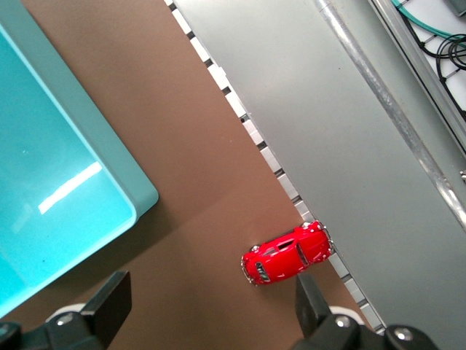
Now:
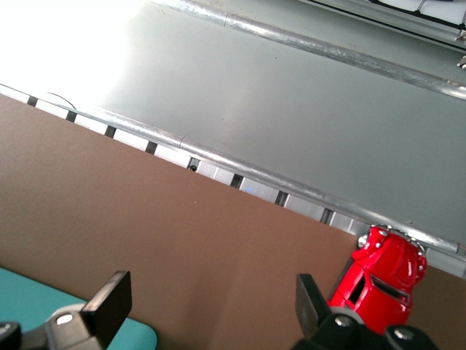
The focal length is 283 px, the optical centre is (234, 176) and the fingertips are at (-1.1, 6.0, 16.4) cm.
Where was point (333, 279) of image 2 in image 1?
[275, 234]
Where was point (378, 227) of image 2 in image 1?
[318, 223]
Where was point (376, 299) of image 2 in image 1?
[291, 255]
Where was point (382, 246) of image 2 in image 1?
[313, 232]
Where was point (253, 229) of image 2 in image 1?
[252, 178]
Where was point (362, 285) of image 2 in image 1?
[289, 244]
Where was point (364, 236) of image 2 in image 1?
[308, 223]
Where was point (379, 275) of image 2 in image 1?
[301, 245]
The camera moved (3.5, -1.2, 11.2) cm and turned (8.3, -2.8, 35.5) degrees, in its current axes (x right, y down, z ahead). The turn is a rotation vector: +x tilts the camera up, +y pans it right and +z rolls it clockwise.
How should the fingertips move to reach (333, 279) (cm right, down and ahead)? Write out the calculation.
Match in image 1: (275, 234)
Lens distortion: small
Corrected for the turn = (275, 234) rotated by (-8.3, 2.8, -35.5) degrees = (330, 235)
Disparity in y = 235 - 279 = -44 px
Pixels from centre = 235 - 176 = 59 px
Depth = (focal length * move down - pixels from centre * move ahead) / disparity = (283 * (-1.2) - 59 * 11.2) / (-44) = (-339.6 - 660.8) / (-44) = -1000.4 / (-44) = 22.7 cm
Right of the camera = (x - centre x) * depth / focal length = (333 - 234) * 22.7 / 283 = 7.9 cm
Down from the camera = (y - centre y) * depth / focal length = (279 - 176) * 22.7 / 283 = 8.3 cm
Offset = (right, down, depth) - fingertips = (7.9, 8.3, 22.7) - (-1.1, 6.0, 16.4) = (9.0, 2.3, 6.3) cm
Between the fingers? no
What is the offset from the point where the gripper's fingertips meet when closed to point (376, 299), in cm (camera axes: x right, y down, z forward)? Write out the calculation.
Match in image 1: (291, 255)
Lens distortion: small
Corrected for the turn = (291, 255) rotated by (-8.3, 2.8, -35.5) degrees = (358, 244)
Disparity in y = 244 - 299 = -55 px
Pixels from centre = 244 - 176 = 68 px
Depth = (focal length * move down - pixels from centre * move ahead) / disparity = (283 * (-1.2) - 68 * 11.2) / (-55) = (-339.6 - 761.6) / (-55) = -1101.2 / (-55) = 20.0 cm
Right of the camera = (x - centre x) * depth / focal length = (376 - 234) * 20.0 / 283 = 10.0 cm
Down from the camera = (y - centre y) * depth / focal length = (299 - 176) * 20.0 / 283 = 8.7 cm
Offset = (right, down, depth) - fingertips = (10.0, 8.7, 20.0) - (-1.1, 6.0, 16.4) = (11.1, 2.7, 3.6) cm
Between the fingers? no
